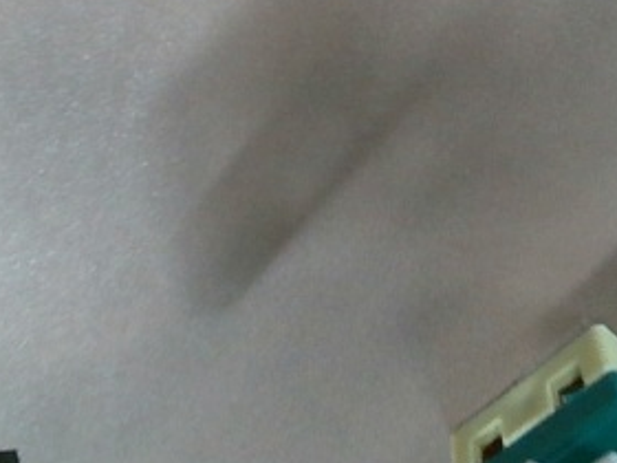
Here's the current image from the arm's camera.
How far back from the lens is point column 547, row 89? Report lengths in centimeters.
15.6
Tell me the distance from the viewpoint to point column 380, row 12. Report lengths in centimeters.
15.3
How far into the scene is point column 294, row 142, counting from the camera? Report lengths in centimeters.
16.7
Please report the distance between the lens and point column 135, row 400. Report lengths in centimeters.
20.1
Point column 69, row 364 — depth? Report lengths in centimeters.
19.9
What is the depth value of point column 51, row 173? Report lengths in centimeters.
17.8
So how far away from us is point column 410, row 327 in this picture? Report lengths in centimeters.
18.2
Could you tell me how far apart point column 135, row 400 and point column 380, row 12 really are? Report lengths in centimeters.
10.6
